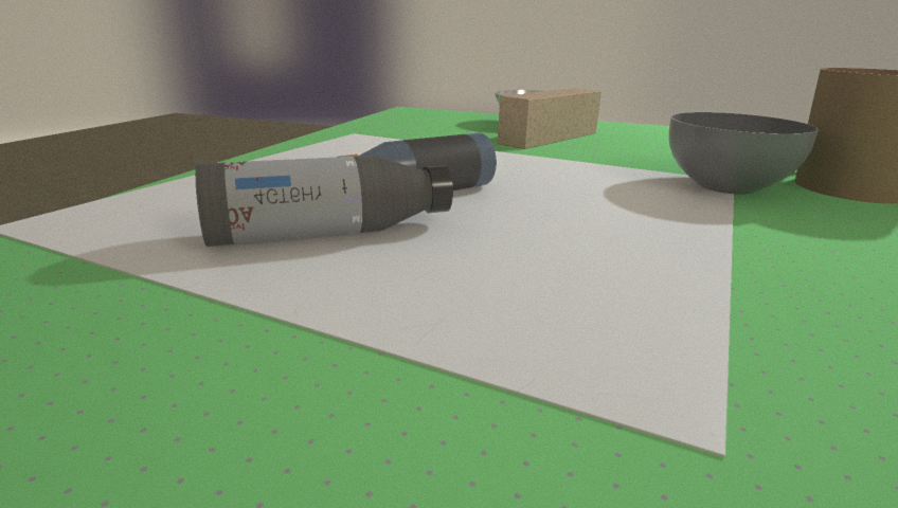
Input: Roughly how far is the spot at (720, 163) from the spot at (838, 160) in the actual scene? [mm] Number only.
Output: 111
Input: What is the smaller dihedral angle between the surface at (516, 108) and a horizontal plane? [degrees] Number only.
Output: 90
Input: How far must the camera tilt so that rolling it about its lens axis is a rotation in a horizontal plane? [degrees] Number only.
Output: 67
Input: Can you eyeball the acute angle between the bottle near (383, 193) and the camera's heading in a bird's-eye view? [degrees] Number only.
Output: 70
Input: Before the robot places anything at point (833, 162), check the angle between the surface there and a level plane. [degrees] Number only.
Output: 88
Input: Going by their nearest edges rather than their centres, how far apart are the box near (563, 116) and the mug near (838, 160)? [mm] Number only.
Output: 237
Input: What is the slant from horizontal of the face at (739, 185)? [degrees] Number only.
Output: 39
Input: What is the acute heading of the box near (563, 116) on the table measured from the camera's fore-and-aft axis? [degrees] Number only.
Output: 43
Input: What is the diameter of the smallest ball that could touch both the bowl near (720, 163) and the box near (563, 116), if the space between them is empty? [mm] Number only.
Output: 156
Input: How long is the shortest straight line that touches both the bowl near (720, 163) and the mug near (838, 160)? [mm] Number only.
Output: 16
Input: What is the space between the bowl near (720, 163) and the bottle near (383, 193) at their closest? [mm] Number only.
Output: 211
